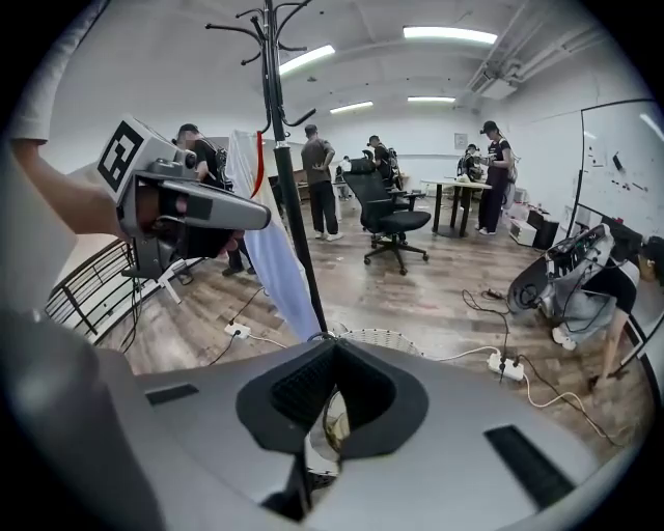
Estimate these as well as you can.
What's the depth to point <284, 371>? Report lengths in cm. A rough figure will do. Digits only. 7
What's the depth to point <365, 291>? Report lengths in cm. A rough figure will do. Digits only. 123
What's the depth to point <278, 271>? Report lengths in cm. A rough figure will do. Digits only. 51
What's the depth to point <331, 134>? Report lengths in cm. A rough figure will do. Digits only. 460
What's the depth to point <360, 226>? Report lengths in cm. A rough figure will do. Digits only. 264
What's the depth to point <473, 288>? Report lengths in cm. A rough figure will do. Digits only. 104
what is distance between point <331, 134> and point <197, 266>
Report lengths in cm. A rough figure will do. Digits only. 567
